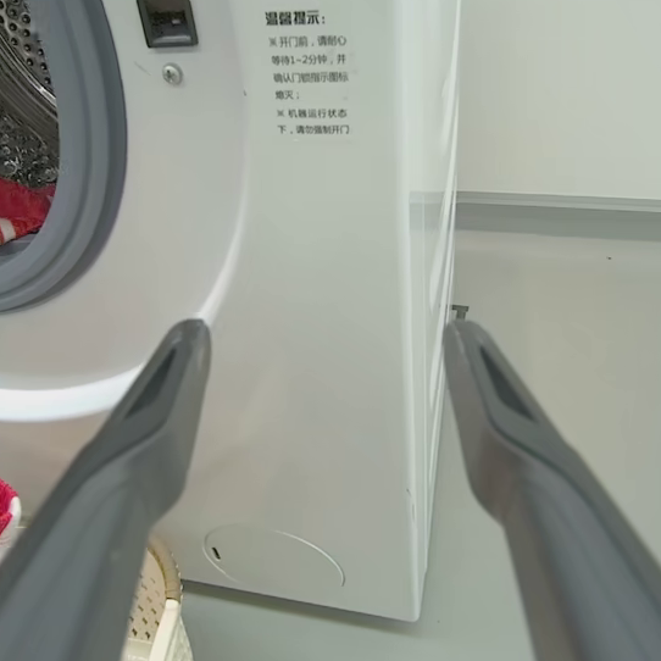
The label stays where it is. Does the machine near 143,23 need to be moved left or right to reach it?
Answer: Right
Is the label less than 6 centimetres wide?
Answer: Yes
